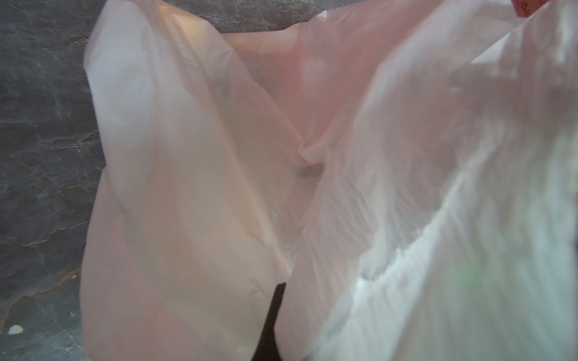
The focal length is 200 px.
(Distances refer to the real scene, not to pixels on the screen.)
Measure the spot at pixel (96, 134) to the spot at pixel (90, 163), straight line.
Around 0.9 in.
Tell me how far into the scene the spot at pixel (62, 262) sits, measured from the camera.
Around 5.9 in.
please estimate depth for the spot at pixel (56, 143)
Around 6.1 in.
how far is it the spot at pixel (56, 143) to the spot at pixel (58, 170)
Around 0.8 in.
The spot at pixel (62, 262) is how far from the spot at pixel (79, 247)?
Around 0.5 in.
